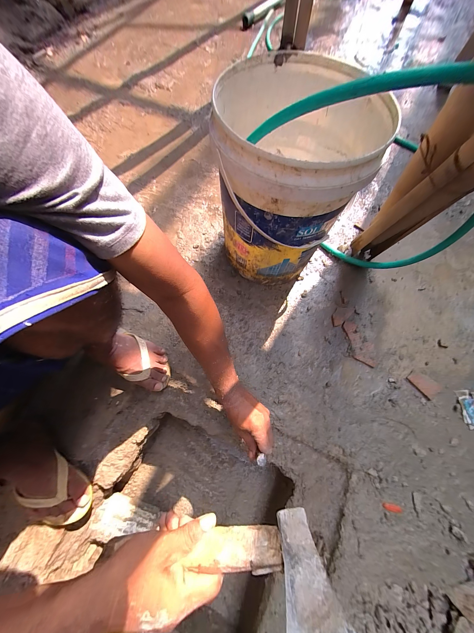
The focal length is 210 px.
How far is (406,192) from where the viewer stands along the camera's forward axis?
438mm

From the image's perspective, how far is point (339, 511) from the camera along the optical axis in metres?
0.46

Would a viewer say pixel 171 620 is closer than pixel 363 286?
Yes

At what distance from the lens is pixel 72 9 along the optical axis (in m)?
0.97

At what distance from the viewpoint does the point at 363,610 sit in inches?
15.09

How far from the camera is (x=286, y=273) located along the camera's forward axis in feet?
1.92

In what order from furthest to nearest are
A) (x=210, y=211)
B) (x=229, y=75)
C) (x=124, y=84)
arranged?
(x=124, y=84)
(x=210, y=211)
(x=229, y=75)

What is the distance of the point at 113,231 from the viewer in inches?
7.61

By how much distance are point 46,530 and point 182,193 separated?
966 mm

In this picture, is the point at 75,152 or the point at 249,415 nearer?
the point at 75,152

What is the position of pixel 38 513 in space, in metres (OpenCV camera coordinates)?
(-0.400, 0.396, 0.422)

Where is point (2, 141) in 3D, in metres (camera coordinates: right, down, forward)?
(-0.134, -0.101, 0.120)

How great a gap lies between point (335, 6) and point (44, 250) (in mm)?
2400

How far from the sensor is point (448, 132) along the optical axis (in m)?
0.33

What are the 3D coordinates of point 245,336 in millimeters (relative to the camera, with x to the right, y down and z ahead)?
(24, 56, 585)

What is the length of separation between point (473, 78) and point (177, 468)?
1.00 meters

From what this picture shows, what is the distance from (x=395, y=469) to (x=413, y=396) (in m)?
0.18

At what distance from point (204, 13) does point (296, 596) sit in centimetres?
189.7

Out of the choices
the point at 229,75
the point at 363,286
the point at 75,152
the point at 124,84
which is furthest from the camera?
the point at 124,84

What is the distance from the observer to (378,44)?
1.25 meters

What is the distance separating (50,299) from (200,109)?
3.630 ft

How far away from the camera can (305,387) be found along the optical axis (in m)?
0.54

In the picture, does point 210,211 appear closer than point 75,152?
No
